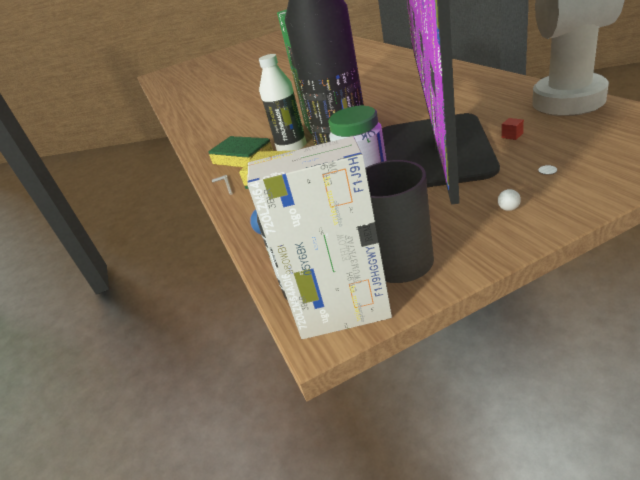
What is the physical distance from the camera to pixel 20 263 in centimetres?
268.7

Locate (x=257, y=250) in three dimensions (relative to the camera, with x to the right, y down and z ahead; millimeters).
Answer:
(-83, 14, 617)

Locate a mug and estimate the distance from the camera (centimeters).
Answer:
(401, 219), 45.8 centimeters

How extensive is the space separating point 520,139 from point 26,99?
14.379ft

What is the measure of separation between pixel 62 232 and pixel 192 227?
0.69 meters

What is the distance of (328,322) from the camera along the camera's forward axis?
46.0 cm

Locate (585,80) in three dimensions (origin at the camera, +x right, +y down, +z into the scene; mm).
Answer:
(410, -246, 716)

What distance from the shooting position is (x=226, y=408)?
1551 millimetres

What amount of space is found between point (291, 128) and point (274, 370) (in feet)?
3.44

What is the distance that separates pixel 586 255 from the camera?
1761 millimetres

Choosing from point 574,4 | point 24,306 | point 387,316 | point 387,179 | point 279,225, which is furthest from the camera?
point 24,306

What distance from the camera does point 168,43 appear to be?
11.366ft

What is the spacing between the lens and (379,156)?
0.55m

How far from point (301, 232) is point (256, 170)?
64 mm

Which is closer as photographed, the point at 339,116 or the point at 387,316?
the point at 387,316

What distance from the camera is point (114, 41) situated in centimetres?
351.4

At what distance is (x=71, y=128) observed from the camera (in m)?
4.03

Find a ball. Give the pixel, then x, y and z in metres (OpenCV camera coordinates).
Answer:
[509, 200], at (0.225, -0.047, 0.552)

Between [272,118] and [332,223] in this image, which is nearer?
[332,223]
